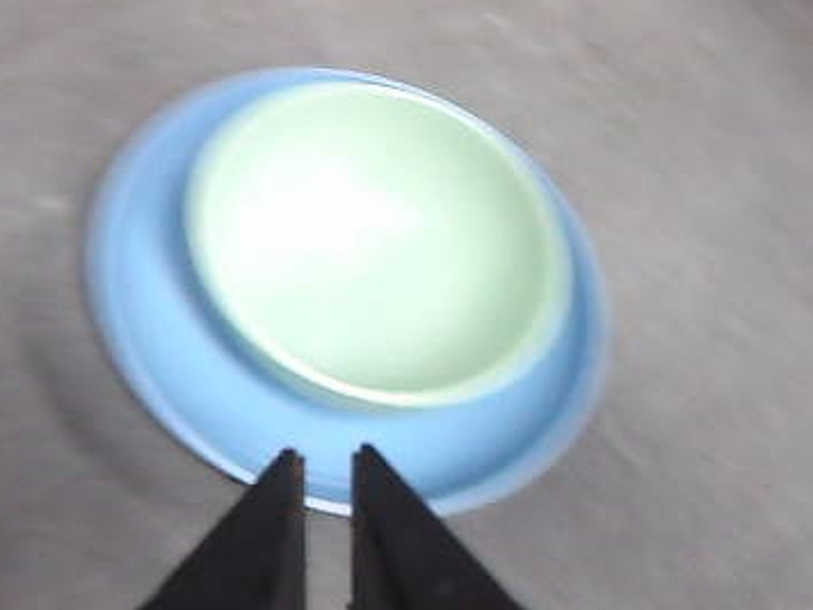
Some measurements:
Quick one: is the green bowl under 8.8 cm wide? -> no
